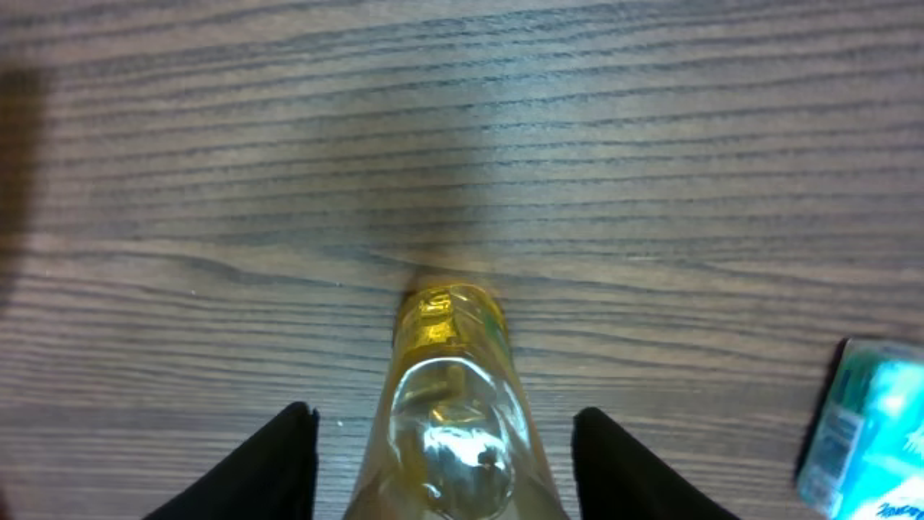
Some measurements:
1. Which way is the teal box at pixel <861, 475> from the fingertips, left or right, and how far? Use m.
0.161 m to the right
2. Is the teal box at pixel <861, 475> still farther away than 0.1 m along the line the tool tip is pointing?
no
